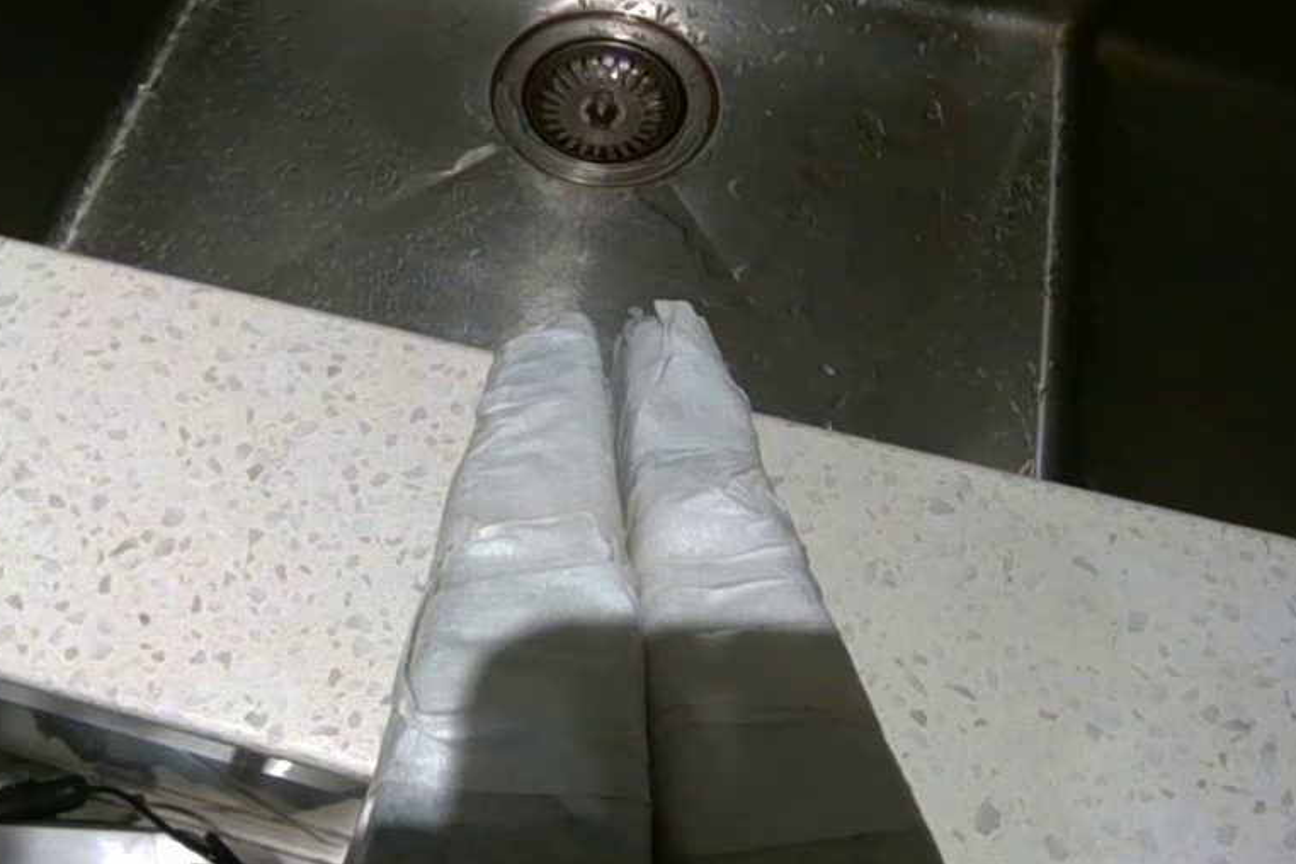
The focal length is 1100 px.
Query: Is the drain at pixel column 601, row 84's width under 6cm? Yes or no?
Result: no
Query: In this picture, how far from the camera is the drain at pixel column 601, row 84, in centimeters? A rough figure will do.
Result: 59
